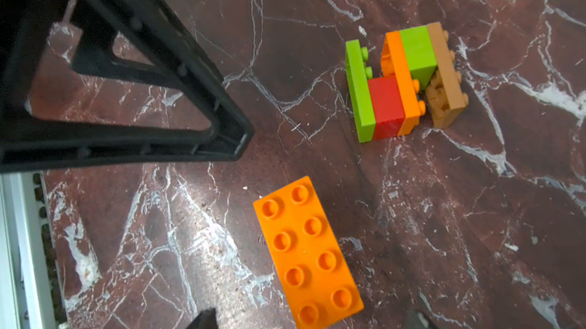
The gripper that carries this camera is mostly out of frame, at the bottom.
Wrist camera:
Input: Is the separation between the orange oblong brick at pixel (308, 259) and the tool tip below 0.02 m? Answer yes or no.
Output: no
